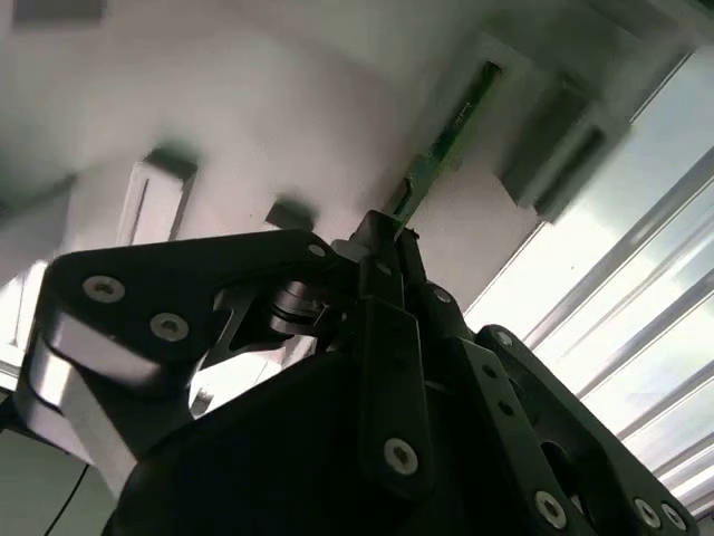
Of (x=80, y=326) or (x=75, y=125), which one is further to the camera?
(x=75, y=125)

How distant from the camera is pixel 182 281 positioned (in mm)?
85

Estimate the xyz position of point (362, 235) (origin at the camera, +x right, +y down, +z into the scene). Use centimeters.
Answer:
(0.2, -1.0, 14.9)

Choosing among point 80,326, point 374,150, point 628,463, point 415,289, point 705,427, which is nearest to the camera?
point 80,326

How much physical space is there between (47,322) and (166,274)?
0.021 metres

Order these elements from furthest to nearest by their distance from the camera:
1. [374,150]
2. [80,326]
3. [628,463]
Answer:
[374,150], [628,463], [80,326]

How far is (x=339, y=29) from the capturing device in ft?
0.440

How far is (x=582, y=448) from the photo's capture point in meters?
0.095

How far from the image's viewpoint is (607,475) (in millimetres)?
87

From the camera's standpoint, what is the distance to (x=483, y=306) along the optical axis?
7.57 inches

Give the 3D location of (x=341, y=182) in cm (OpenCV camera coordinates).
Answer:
(-0.5, -2.9, 15.9)

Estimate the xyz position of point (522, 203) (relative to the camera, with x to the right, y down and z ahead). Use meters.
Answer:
(0.055, -0.020, 0.145)

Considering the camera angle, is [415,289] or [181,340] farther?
[415,289]

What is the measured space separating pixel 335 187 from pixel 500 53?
0.227 feet

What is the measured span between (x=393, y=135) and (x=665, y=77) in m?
0.087

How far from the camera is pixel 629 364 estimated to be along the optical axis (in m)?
0.204

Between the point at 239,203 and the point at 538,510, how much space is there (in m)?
0.137

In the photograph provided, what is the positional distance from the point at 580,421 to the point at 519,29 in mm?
110

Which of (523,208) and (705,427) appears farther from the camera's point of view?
(705,427)

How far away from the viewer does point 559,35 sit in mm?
131

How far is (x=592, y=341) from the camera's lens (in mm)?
199

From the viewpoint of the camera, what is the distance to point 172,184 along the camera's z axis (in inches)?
6.10

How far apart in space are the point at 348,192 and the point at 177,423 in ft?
0.353
